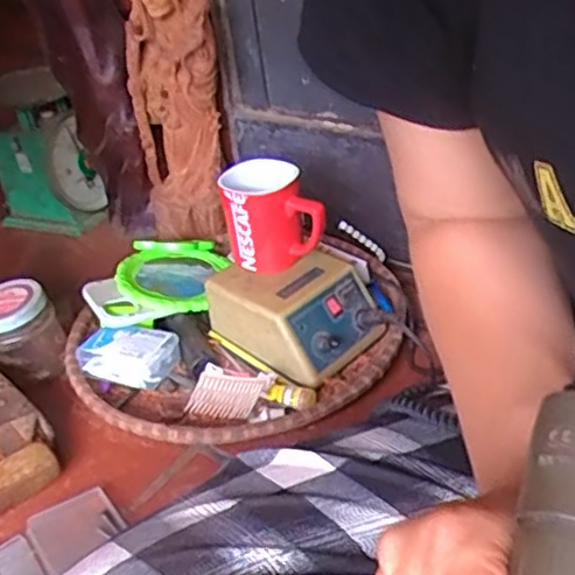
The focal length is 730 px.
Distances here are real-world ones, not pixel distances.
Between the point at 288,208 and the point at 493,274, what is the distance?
360 millimetres

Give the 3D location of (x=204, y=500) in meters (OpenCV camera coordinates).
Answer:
(-0.046, 0.120, 0.414)

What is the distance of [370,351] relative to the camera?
2.343 ft

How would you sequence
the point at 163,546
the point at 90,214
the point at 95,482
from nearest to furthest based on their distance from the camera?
the point at 163,546 < the point at 95,482 < the point at 90,214

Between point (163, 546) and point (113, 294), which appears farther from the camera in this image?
point (113, 294)

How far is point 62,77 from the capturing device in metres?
0.870

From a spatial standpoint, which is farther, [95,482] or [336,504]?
[95,482]

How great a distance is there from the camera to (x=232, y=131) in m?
0.883

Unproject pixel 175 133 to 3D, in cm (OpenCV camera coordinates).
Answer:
(-12.8, -17.6, 83.2)

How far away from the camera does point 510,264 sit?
34.0 cm

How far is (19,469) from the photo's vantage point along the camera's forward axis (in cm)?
59.9

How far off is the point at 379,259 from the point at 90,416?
13.56 inches

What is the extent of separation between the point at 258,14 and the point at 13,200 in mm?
429

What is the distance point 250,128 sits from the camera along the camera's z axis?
0.876 metres

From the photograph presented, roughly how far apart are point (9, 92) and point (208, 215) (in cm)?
34.9

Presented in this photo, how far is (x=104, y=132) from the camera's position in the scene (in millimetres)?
890

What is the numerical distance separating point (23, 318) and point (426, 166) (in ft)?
1.559

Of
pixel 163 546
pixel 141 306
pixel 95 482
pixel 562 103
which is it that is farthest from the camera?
pixel 141 306

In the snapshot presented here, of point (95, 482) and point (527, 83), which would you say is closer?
point (527, 83)

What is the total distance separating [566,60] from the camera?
0.210 m

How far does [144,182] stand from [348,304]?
1.139 ft

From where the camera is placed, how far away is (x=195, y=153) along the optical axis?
2.755ft

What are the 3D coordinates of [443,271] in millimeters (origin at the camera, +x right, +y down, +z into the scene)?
(78, -8, 361)
